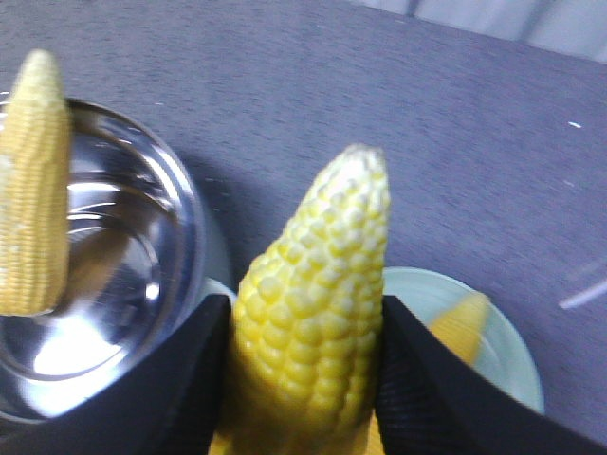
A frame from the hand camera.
Input: Based on this photo, what's the distance between pixel (148, 190) and pixel (448, 427) (centimeters)? Tell me briefly.
Output: The distance of pixel (148, 190) from pixel (448, 427) is about 33.0 centimeters.
Input: Determine the additional camera distance of pixel (98, 279) over pixel (300, 227). Give it in centimeters. Tell me briefly.
Output: Pixel (98, 279) is farther from the camera than pixel (300, 227) by 29.5 centimeters.
Input: How far into the scene is pixel (395, 256), counting from the camera (centimeters)? Tell me briefly.
Output: The depth of pixel (395, 256) is 42.2 centimeters.
Input: Compute the depth of pixel (44, 335) in camera coordinates. Give it in centimeters. Tell me briefly.
Output: The estimated depth of pixel (44, 335) from the camera is 38.0 centimeters.
Input: Pixel (391, 67) or pixel (448, 427): which one is nearer the camera? Tell me briefly.
Output: Of pixel (448, 427) and pixel (391, 67), the one nearer the lens is pixel (448, 427).
Input: How far does pixel (148, 190) lie from the point of view of this shot (centimeters)? Tell me briefly.
Output: The range from the camera to pixel (148, 190) is 36.2 centimeters.
